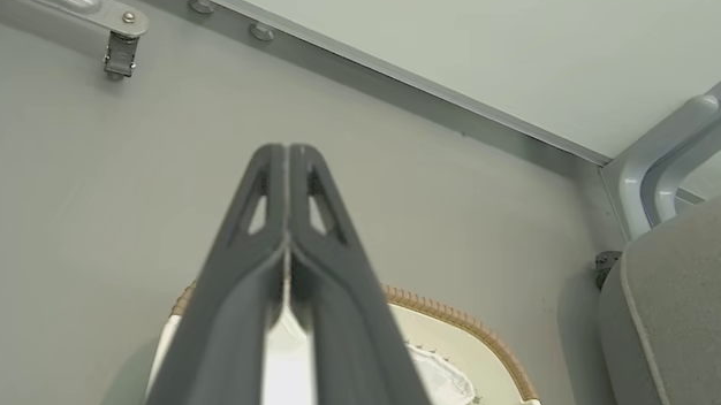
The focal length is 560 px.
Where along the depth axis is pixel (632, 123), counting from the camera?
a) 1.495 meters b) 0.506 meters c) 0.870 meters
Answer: c
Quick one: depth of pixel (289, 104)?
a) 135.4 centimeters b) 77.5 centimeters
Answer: b
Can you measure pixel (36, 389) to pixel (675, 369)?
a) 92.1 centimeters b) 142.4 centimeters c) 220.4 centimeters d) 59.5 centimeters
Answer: d
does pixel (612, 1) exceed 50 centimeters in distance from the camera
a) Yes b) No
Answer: a
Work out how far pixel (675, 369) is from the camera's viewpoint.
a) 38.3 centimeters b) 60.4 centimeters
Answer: b
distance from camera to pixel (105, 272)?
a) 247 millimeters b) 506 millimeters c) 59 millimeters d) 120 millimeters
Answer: b
